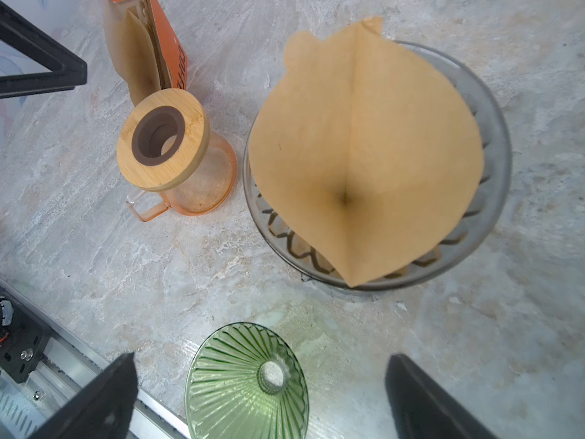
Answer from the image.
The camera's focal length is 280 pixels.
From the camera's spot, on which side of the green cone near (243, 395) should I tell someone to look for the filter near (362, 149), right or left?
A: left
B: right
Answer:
B
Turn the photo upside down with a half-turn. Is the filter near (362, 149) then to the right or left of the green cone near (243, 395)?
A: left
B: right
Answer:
A
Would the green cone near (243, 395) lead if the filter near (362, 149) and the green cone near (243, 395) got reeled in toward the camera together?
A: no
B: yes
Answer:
A
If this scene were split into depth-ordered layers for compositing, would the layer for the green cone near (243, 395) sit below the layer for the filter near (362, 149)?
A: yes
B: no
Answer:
A
